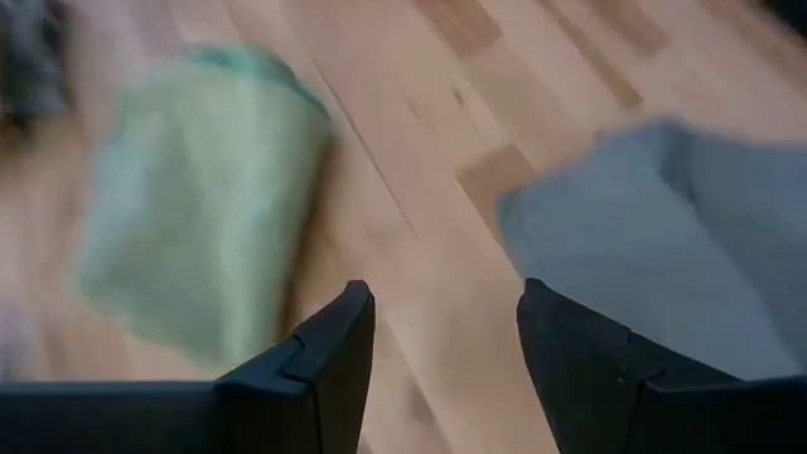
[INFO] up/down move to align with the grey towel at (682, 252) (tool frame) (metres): 0.024 down
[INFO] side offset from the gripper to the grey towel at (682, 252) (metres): 0.128 to the right
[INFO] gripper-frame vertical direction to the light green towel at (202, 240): down
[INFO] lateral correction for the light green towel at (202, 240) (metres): 0.143 to the left
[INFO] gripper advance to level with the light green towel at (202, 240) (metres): 0.147
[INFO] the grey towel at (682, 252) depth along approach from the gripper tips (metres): 0.091
